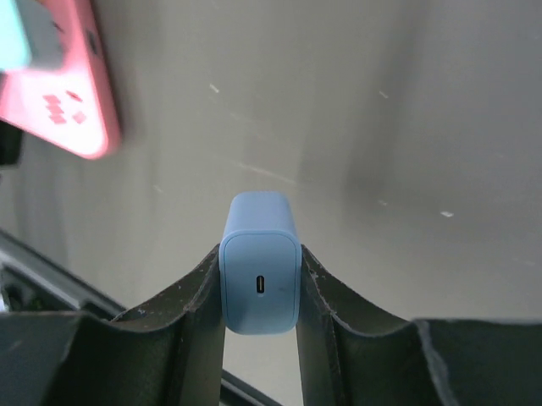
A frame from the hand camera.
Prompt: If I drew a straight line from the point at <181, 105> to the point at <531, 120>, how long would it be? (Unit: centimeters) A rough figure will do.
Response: Approximately 19 cm

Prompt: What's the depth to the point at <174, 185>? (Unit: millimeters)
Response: Approximately 246 mm

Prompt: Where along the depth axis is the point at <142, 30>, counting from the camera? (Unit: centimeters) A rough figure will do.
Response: Approximately 22 cm

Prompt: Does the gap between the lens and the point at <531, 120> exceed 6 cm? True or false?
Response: True

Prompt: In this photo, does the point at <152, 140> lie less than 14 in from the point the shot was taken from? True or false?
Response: True

